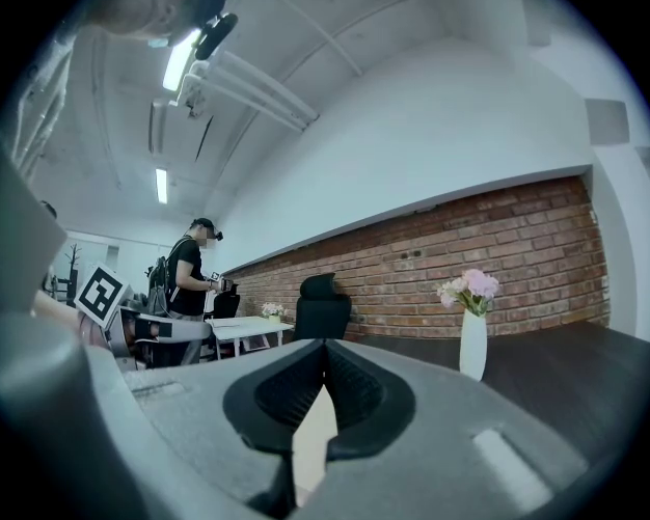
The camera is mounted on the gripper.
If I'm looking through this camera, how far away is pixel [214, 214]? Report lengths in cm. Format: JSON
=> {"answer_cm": 371.4}
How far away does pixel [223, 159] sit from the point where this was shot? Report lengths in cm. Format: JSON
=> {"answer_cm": 208.5}
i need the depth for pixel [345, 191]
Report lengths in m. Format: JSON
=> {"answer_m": 0.977}
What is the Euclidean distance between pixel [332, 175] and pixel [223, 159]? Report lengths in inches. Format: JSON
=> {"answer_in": 89.8}
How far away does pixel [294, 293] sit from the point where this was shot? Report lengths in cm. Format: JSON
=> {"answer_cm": 139.6}
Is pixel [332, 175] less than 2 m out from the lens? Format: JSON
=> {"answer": true}
